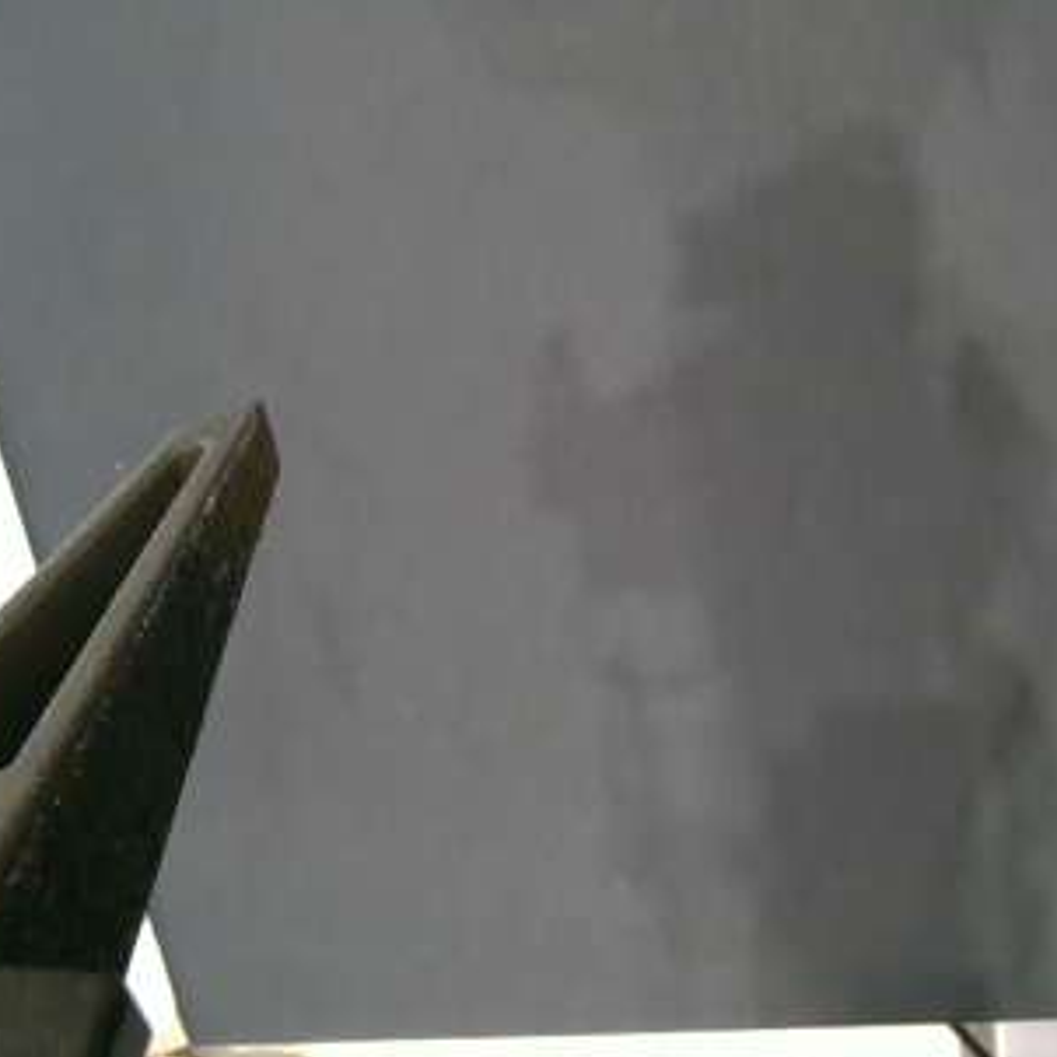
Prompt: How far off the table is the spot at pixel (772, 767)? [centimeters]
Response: 0.0 centimetres

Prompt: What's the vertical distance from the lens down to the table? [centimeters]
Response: 29.4 centimetres

